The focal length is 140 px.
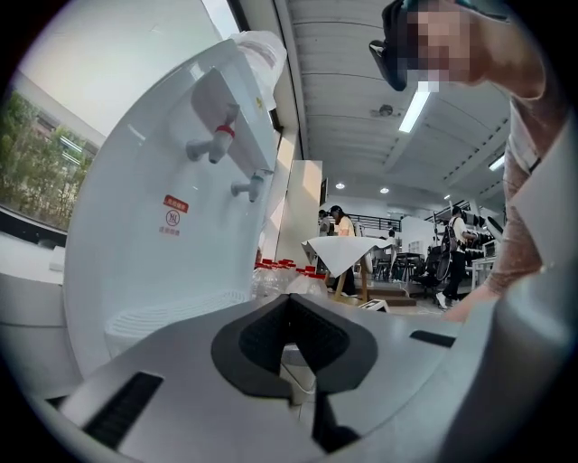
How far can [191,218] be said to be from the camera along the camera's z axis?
15.8 cm

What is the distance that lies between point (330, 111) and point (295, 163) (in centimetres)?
122.0

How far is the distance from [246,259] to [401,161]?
3.725 meters

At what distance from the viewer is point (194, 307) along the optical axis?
14.3 cm

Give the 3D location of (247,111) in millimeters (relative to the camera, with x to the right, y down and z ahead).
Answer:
(-67, -198, 181)

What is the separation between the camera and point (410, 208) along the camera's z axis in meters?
3.744

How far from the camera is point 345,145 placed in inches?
96.47

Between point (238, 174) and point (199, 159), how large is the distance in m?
0.101

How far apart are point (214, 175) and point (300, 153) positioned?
108.37 inches

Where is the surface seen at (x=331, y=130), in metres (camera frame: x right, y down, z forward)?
(0.827, -1.880, 2.181)

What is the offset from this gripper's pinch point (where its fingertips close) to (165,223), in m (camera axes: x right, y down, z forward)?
(-0.145, -0.060, 0.012)

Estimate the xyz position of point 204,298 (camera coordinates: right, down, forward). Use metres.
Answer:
(-0.127, 0.105, 0.176)

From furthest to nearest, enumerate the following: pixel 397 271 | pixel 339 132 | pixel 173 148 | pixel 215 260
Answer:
pixel 397 271
pixel 339 132
pixel 215 260
pixel 173 148

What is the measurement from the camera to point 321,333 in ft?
0.211

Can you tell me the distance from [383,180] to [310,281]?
359.2 cm

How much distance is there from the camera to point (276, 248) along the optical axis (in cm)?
152.9

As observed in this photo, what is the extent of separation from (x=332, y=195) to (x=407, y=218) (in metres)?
2.978

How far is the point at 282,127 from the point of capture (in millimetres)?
1973

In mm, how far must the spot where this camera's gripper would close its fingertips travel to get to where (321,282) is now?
728

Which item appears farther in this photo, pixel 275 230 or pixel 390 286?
pixel 390 286

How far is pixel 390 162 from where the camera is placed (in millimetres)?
2419

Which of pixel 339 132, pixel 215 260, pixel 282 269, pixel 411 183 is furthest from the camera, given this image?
pixel 411 183

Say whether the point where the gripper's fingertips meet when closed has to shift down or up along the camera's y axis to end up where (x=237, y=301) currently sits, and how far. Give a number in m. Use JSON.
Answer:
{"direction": "down", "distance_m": 0.067}

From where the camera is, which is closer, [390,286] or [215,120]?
[215,120]

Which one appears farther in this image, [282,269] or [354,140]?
[354,140]

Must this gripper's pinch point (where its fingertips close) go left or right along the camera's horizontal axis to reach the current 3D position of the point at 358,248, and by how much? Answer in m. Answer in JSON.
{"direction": "right", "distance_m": 0.371}

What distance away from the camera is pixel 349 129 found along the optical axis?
2062 millimetres
